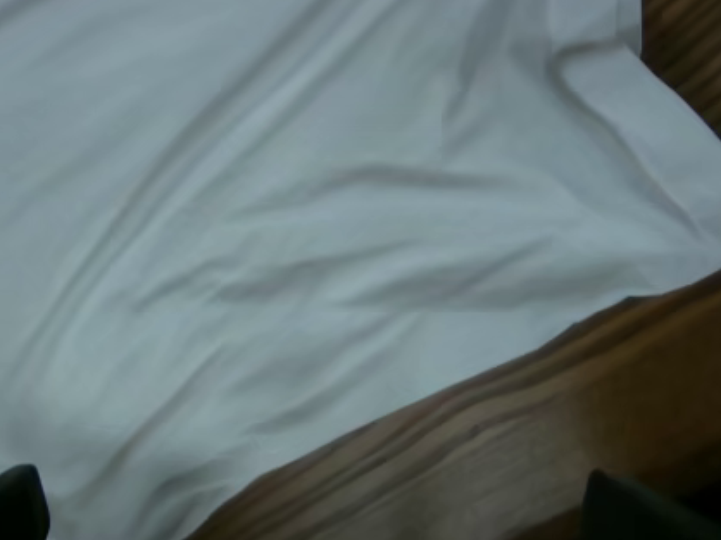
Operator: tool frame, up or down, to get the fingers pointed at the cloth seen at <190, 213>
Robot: down
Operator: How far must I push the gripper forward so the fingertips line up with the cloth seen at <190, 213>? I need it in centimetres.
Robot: 23.3
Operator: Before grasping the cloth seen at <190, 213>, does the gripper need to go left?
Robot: Yep.
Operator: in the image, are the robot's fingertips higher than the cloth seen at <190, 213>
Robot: Nope.
